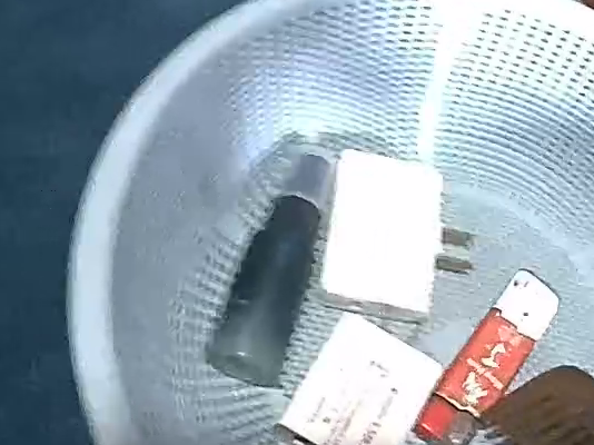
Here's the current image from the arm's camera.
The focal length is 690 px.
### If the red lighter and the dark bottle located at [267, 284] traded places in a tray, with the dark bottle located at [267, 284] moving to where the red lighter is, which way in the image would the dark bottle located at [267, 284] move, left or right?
right

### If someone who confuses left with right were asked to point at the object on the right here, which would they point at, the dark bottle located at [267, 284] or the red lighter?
the dark bottle

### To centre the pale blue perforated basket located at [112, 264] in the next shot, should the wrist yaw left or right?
left

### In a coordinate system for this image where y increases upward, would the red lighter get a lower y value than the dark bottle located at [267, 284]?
yes

